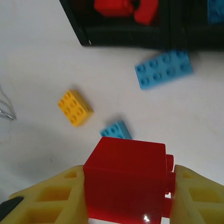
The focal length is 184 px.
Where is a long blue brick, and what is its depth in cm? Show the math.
Location: (165, 69)
Endpoints: (137, 77), (189, 59)
Size in the image = √((189 - 137)² + (77 - 59)²) = 55 px
Physical size ≈ 6.3 cm
Depth = focal length × physical size / size in the image = 184 × 6.3 / 55 = 21.1 cm
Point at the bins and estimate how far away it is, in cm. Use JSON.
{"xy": [119, 37], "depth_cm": 21.6}
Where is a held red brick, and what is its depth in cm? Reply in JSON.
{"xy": [126, 182], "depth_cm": 8.0}
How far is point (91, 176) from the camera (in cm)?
8.1
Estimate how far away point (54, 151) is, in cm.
31.3
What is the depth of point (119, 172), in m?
0.08
